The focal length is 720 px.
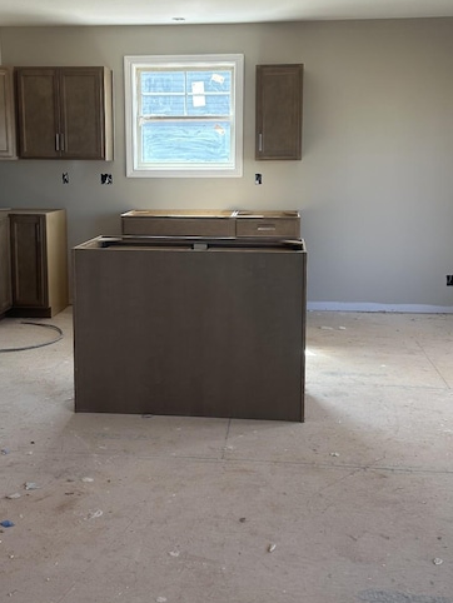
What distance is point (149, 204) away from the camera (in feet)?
21.7

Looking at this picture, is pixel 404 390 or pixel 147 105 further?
pixel 147 105

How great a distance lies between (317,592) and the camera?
2.36 m

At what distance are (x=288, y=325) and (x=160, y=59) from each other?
142 inches

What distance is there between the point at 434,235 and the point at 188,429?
3.60m

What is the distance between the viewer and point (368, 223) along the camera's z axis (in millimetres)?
6443

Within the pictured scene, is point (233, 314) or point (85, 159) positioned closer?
point (233, 314)

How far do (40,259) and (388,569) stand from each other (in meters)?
4.37

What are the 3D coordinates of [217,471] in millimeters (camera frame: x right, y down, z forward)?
(-45, 755, 3238)

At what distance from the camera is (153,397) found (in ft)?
12.8

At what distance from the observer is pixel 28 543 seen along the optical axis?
2.60 m

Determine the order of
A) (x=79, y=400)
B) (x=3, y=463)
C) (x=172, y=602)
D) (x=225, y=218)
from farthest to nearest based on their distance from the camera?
(x=225, y=218)
(x=79, y=400)
(x=3, y=463)
(x=172, y=602)

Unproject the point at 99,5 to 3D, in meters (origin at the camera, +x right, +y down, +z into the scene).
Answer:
(-0.99, -2.31, 5.46)

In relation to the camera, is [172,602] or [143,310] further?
[143,310]

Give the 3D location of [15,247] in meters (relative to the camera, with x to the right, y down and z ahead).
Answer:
(-1.81, -0.47, 6.07)

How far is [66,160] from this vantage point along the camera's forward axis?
6514mm

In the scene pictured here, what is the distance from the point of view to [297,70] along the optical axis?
6.06m

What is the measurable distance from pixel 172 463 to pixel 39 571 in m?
0.96

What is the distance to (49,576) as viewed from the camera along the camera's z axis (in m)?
2.41

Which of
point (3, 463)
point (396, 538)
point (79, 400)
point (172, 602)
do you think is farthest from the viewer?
point (79, 400)

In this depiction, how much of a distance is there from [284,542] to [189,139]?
455 cm

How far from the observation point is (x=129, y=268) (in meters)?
3.80

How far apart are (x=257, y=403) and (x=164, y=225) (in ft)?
8.59
